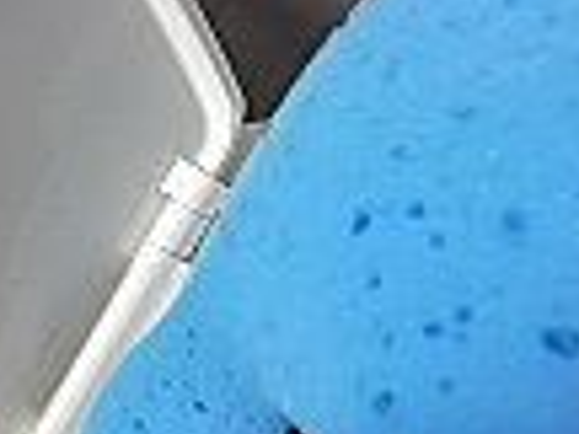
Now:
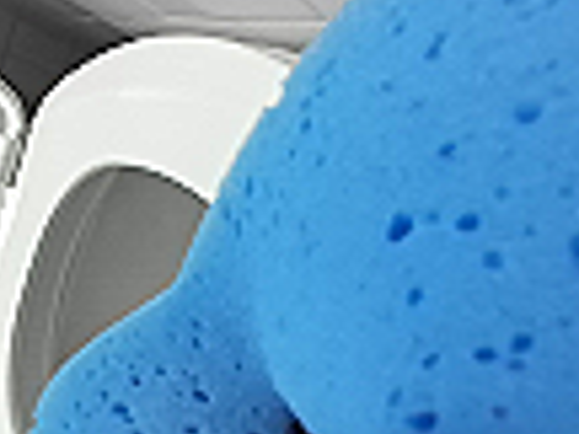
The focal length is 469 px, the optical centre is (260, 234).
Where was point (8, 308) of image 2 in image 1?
out of view
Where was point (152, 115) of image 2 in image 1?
out of view
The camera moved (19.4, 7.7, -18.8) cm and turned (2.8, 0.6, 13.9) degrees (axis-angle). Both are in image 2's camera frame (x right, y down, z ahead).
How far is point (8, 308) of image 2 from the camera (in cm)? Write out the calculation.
Same point in image 1: out of view, so can't triangulate
Estimated depth ≈ 38.3 cm
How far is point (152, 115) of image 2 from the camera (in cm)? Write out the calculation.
Same point in image 1: out of view, so can't triangulate
Estimated depth ≈ 29.5 cm
